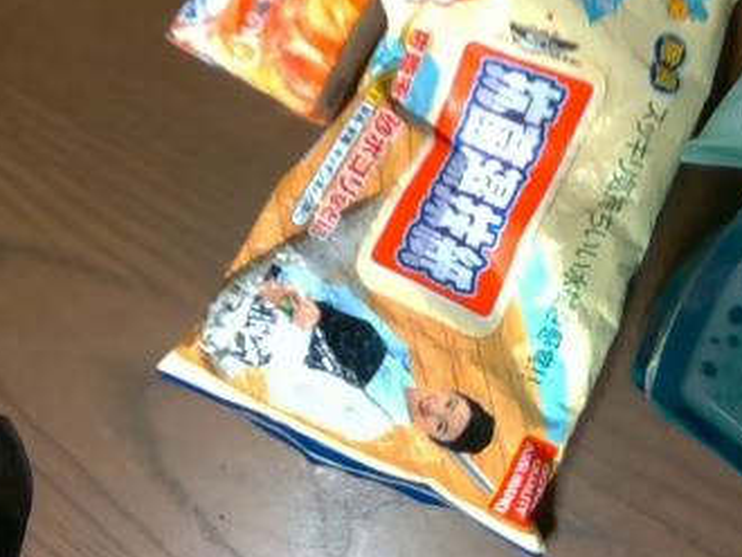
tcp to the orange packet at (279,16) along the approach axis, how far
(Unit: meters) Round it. 0.20 meters.
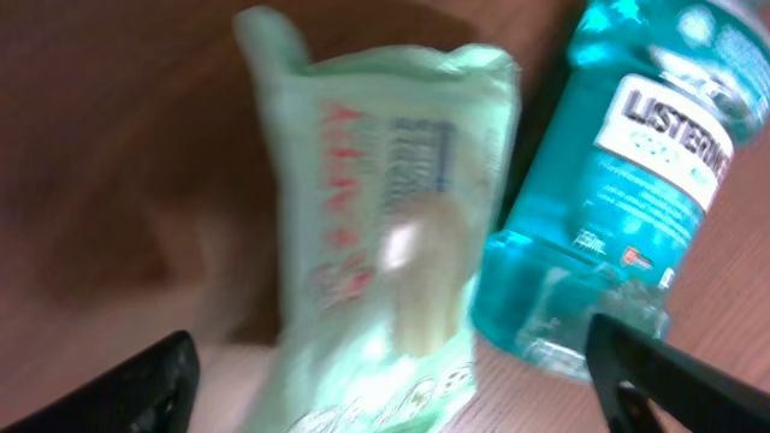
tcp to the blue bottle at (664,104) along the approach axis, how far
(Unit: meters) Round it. 0.05 meters.
